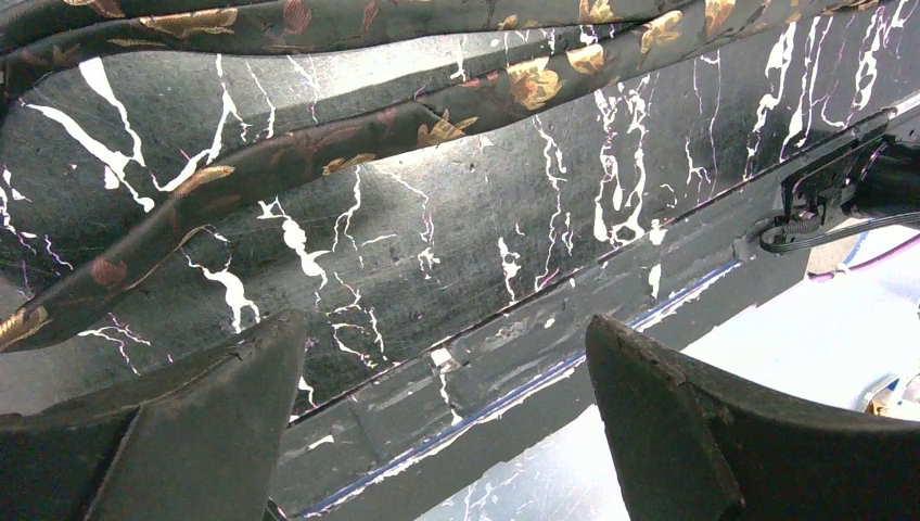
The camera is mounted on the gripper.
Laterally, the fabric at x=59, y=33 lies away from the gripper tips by 117 mm to the left.
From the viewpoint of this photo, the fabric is 141 mm away.
